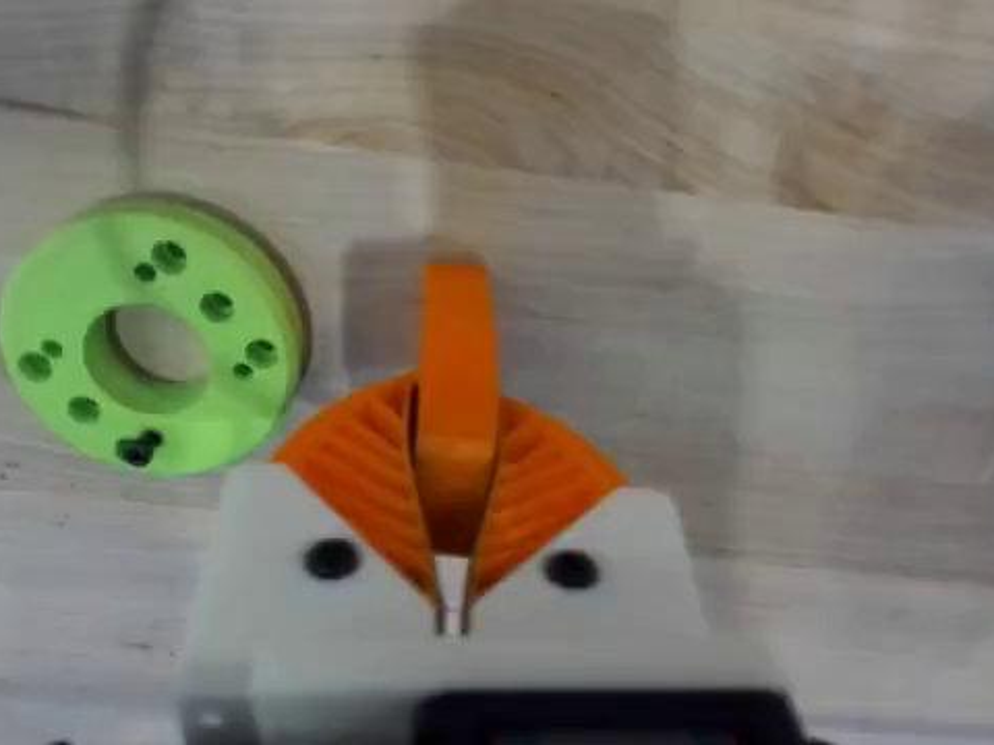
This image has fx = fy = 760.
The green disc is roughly 8.4cm across.
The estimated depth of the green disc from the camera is 21.3cm.
